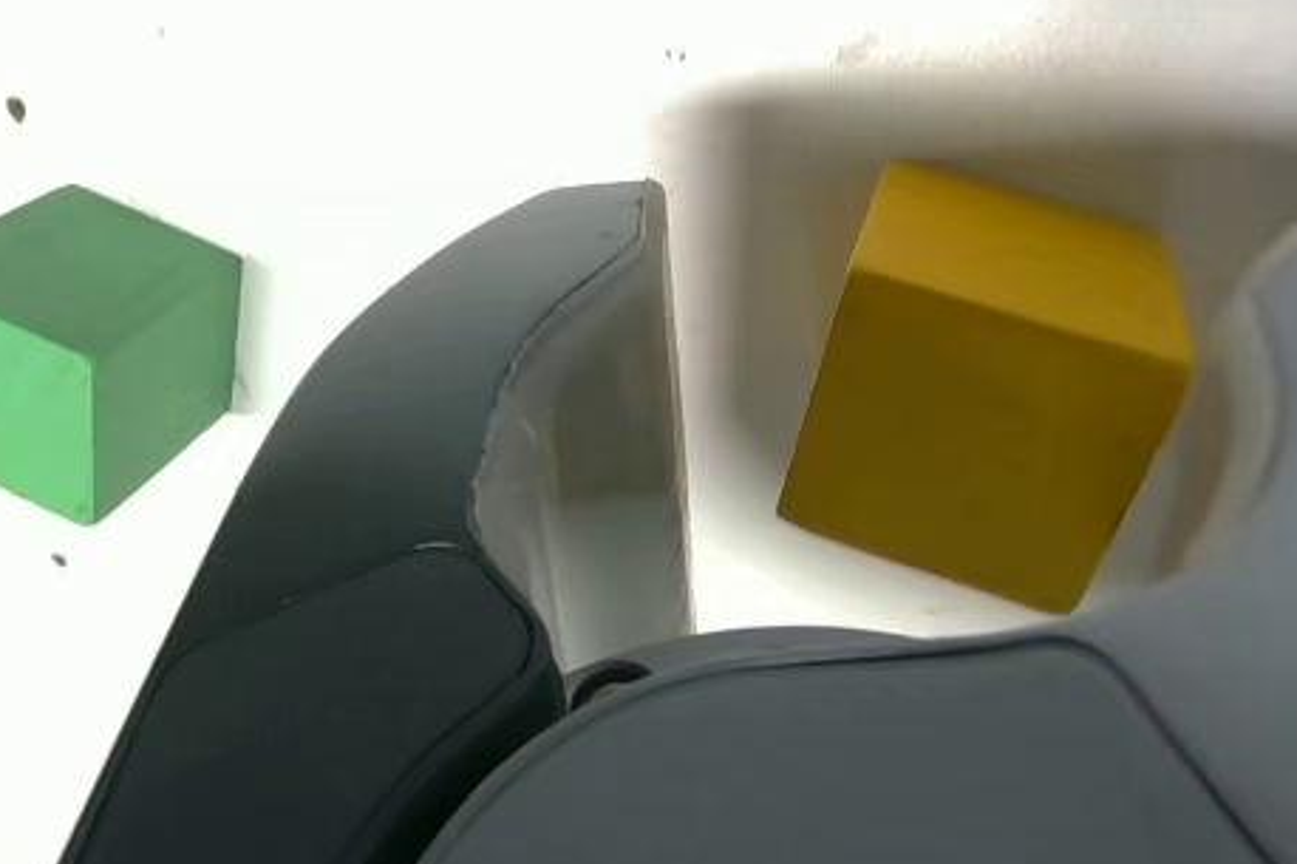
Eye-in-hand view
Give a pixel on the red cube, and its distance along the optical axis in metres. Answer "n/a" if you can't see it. n/a
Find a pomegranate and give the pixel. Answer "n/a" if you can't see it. n/a
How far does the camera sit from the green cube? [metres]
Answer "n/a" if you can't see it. 0.176 metres
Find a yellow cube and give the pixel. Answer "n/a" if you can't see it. (1001, 395)
